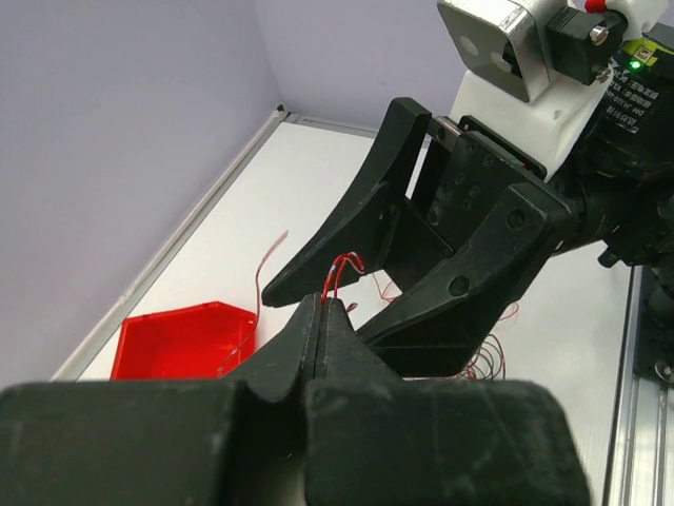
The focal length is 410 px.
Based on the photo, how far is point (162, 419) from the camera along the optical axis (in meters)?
0.03

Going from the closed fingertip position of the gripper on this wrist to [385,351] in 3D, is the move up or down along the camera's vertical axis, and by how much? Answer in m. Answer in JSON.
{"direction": "down", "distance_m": 0.024}

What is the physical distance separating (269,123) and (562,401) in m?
0.77

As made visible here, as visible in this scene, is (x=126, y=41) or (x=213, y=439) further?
(x=126, y=41)

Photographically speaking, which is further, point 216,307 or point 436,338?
point 216,307

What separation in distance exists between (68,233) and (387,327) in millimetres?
593

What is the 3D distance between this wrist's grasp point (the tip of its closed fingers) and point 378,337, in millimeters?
36

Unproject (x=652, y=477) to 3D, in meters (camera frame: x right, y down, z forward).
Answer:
(0.338, 0.236, 0.442)

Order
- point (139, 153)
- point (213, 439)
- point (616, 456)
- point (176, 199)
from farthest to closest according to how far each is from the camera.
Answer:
point (176, 199) → point (139, 153) → point (616, 456) → point (213, 439)

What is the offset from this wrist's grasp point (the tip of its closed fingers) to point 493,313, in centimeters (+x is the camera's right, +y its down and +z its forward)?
(7.1, 0.7, 2.5)

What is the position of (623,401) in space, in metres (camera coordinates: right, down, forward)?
(0.341, 0.171, 0.490)

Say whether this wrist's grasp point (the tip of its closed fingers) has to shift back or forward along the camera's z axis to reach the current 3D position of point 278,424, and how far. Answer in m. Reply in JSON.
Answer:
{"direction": "back", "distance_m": 0.102}

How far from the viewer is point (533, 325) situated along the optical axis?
22.27 inches

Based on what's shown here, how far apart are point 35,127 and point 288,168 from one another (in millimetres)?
417

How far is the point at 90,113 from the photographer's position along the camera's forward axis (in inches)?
22.28

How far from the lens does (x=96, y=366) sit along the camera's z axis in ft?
2.08

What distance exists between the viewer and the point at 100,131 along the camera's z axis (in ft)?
1.93

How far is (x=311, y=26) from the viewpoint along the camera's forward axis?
2.527 feet

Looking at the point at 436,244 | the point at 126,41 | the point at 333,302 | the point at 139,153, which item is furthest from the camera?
the point at 139,153

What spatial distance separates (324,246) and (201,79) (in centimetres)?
65.7

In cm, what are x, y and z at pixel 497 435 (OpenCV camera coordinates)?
(1.2, 1.3, 3.1)

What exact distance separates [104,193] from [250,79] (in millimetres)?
387

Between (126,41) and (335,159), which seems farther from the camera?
(335,159)

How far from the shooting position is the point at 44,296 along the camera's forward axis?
0.59 metres

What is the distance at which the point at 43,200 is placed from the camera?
54.6 cm

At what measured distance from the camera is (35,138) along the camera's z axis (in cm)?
51.4
